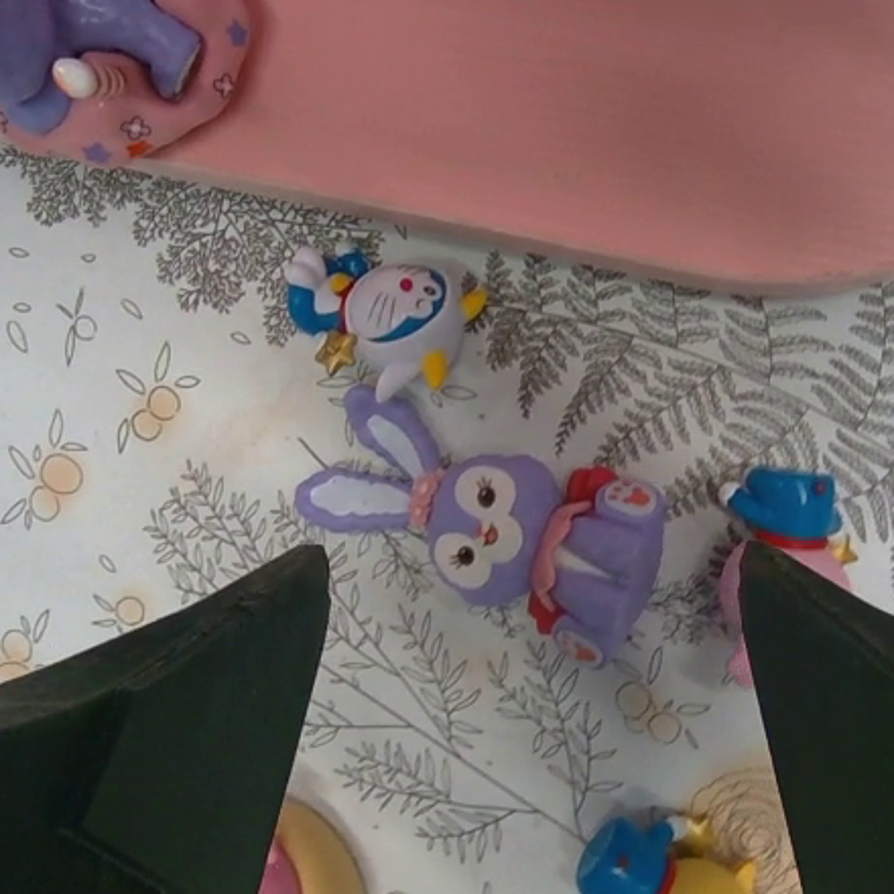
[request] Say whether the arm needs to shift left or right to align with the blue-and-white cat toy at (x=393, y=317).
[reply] From what I can see, left.
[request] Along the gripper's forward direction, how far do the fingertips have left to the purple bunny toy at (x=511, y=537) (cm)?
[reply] 2.0 cm or so.
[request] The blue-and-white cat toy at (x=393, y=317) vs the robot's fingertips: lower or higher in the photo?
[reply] In the photo, the blue-and-white cat toy at (x=393, y=317) appears higher than the robot's fingertips.
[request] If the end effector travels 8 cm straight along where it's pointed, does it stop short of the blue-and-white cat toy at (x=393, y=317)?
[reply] no
